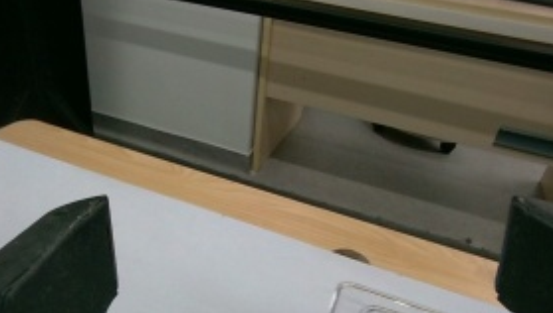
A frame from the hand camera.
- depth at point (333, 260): 442 millimetres
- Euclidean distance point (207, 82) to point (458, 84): 874 millimetres
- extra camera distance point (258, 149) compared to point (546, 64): 785 millimetres
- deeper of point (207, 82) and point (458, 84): Point (207, 82)
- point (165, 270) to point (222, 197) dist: 164 millimetres
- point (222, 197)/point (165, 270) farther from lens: Point (222, 197)
